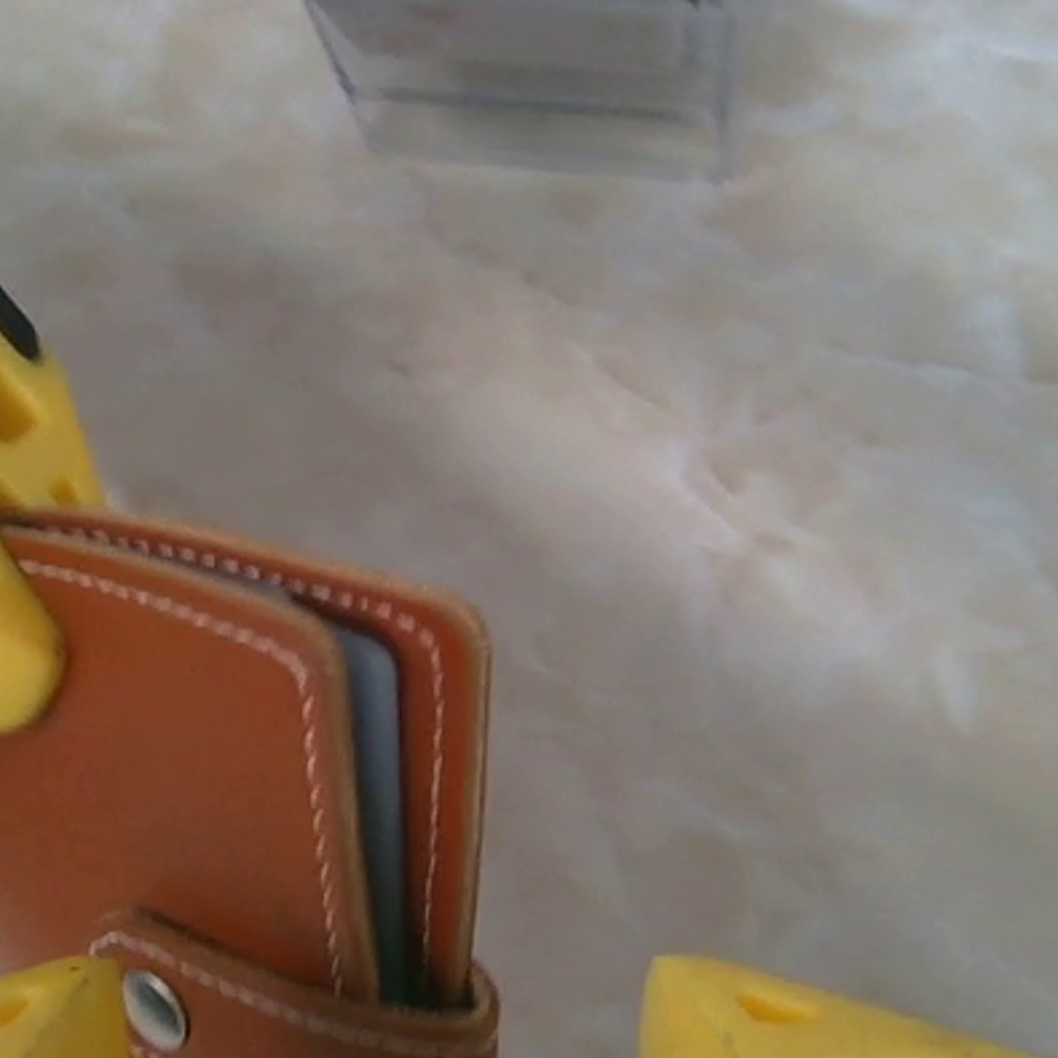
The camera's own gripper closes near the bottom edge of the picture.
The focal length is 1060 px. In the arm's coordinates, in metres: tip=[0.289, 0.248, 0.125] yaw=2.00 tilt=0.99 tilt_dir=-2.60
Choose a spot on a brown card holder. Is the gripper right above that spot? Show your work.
Brown card holder: pixel (191, 762)
Where the gripper would land: (405, 1031)
Offset right in the image ≈ -0.021 m
Offset up in the image ≈ 0.025 m
Image right, in the arm's axes = (cos(yaw), sin(yaw)) = (cos(2.00), sin(2.00)) = (-0.416, 0.909)
Image up, in the arm's axes = (-sin(yaw), cos(yaw)) = (-0.909, -0.416)
Move = offset right × image right + offset up × image up = -0.021 × (-0.416, 0.909) + 0.025 × (-0.909, -0.416) = (-0.014, -0.029) m
Goal = tip + move = (0.289, 0.248) + (-0.014, -0.029) = (0.275, 0.219) m
Length of the move = √((-0.014)² + (-0.029)²) = 0.032 m
Lined up (within 0.02 m)? 0.032 ≥ 0.02, so no
